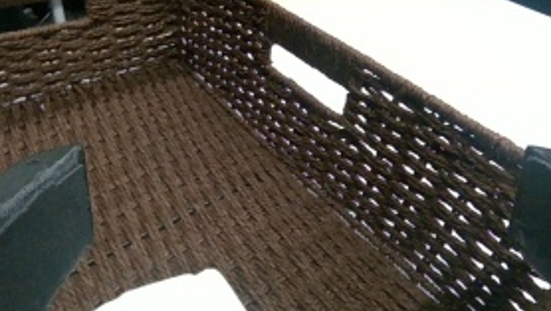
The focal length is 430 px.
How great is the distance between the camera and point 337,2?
665mm

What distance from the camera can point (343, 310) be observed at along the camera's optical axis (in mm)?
258

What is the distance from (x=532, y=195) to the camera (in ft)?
0.281

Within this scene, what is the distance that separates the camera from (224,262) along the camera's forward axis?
0.893ft

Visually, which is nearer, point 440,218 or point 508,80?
point 440,218

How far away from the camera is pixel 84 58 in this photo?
378 millimetres

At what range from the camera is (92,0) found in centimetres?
35.3

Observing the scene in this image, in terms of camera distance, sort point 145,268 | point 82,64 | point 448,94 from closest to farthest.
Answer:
point 145,268 → point 82,64 → point 448,94

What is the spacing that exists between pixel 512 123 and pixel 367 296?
0.288 meters

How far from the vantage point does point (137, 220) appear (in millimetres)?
288

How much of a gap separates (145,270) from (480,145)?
200 millimetres

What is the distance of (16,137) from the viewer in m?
0.333

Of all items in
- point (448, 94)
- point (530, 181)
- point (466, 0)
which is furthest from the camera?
point (466, 0)

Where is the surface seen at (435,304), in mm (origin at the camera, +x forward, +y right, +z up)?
(267, 96, -89)

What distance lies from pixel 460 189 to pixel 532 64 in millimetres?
424

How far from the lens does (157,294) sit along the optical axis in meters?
0.179

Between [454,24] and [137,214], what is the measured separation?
0.548 m

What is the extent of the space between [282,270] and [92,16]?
0.266 m

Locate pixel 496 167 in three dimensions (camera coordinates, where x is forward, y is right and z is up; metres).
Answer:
(0.211, 0.107, -0.005)

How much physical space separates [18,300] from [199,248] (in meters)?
0.217

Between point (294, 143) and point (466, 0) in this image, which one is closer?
point (294, 143)

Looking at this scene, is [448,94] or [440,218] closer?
[440,218]

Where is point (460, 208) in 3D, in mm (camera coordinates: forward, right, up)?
(235, 99, -28)
